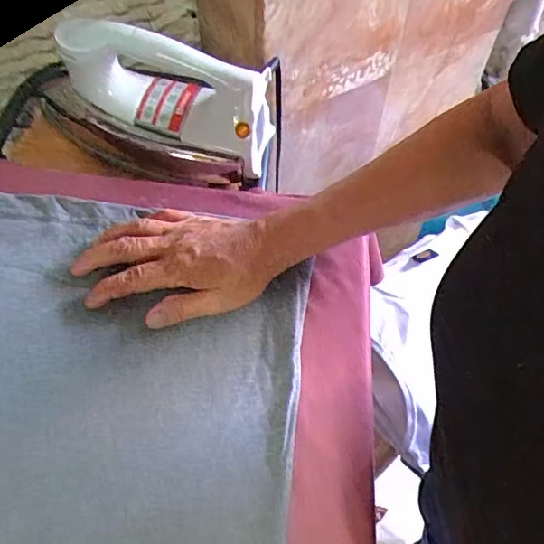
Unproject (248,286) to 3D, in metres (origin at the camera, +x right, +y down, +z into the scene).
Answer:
(-0.018, 0.012, 0.428)

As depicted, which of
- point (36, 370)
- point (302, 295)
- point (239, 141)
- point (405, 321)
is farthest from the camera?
point (405, 321)

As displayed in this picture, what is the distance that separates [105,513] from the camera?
0.348 meters

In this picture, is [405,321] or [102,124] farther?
[405,321]

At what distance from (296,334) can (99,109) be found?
0.966ft

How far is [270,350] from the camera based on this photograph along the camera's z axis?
419 mm

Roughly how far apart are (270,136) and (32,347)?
1.054ft

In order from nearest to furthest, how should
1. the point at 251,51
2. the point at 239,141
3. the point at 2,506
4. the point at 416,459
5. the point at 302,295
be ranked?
the point at 2,506
the point at 302,295
the point at 239,141
the point at 251,51
the point at 416,459

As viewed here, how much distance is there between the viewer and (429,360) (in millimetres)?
844

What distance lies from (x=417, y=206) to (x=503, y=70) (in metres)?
1.176

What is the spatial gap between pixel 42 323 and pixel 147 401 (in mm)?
105

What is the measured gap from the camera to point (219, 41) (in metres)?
0.646

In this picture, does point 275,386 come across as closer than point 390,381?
Yes

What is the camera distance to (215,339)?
1.374 feet

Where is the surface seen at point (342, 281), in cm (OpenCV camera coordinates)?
(6.1, 0.8, 46.1)

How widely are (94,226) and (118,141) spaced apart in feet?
0.365

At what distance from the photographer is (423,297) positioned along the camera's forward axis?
2.930 ft

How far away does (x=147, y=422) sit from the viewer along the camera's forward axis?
0.383m

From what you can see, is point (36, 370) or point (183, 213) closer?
point (36, 370)

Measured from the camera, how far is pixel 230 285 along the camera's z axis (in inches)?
16.60

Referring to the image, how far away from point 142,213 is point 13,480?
9.01 inches

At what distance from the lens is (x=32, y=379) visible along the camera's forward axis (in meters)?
0.389

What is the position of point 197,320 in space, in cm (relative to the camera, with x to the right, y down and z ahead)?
(-5.9, 3.8, 42.2)
